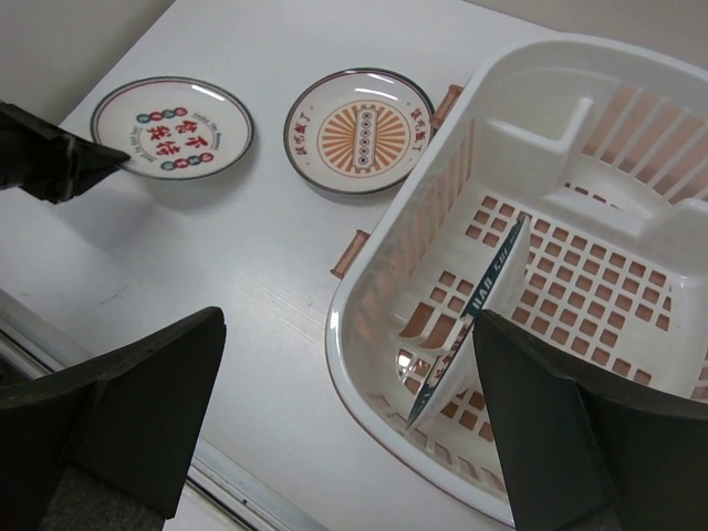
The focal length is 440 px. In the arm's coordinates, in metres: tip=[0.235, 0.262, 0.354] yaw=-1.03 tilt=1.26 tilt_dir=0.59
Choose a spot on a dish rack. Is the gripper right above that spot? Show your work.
Dish rack: pixel (576, 133)
Where the gripper would land: (399, 399)
Offset right in the picture ~ 0.187 m
Offset up in the picture ~ 0.245 m
Picture right, in the arm's axes = (cos(yaw), sin(yaw)) = (cos(-1.03), sin(-1.03)) = (0.515, -0.857)
Picture up, in the arm's axes = (-sin(yaw), cos(yaw)) = (0.857, 0.515)
Move = offset right * picture right + offset up * picture up = 0.187 * (0.515, -0.857) + 0.245 * (0.857, 0.515) = (0.306, -0.034) m
Target = tip + move = (0.235, 0.262) + (0.306, -0.034) = (0.541, 0.228) m
Length of the move = sqrt(0.306**2 + (-0.034)**2) = 0.308 m
Lined up (within 0.02 m)? 0.308 >= 0.02, so no
